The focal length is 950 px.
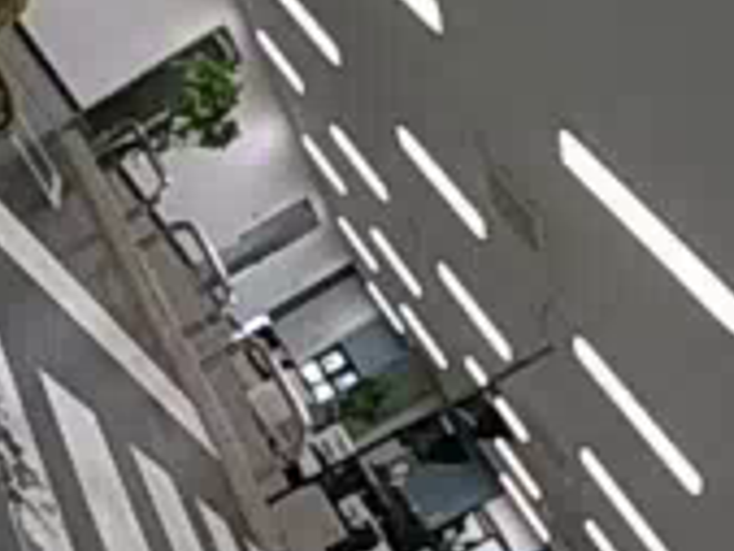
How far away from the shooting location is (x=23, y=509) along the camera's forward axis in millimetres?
2780

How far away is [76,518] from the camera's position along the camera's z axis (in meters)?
3.202

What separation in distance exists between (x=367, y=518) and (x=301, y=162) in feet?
11.759

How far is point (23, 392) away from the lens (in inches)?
133.59

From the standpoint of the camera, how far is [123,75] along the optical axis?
7226 mm

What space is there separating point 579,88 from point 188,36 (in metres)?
3.730

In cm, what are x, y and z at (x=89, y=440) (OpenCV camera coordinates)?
(-118.3, 70.7, 388.4)

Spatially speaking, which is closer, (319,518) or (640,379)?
(640,379)

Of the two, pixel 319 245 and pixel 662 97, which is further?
pixel 319 245

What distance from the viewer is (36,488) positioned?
9.817 ft

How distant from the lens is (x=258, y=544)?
6.496 metres

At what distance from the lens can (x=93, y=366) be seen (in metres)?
4.712

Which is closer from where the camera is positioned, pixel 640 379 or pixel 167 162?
pixel 640 379

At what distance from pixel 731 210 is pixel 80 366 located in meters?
2.892

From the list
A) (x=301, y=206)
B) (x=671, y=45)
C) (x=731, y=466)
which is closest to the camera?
(x=671, y=45)

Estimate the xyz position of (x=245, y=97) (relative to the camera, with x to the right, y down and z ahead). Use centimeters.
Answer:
(-99.5, -143.4, 755.3)

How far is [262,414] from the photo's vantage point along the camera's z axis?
25.546 feet

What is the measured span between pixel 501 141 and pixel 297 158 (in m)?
2.364

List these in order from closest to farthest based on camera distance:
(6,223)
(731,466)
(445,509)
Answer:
(6,223) → (731,466) → (445,509)

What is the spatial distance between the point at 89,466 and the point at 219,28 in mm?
4607

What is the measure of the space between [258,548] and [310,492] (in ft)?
3.178

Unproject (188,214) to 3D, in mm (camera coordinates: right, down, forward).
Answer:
(-1480, -501, 7670)

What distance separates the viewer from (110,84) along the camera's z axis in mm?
7210
